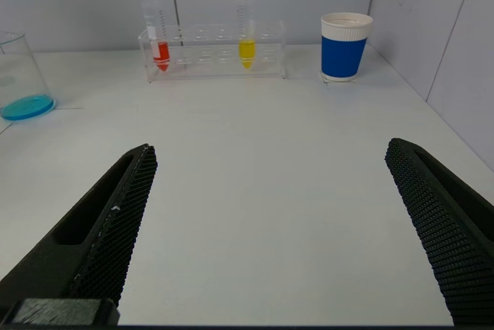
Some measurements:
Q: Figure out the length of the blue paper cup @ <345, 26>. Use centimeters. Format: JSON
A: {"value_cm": 10.8}
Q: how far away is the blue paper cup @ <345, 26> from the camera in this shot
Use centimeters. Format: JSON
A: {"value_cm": 44.0}
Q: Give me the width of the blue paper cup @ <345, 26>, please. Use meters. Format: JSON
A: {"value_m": 0.062}
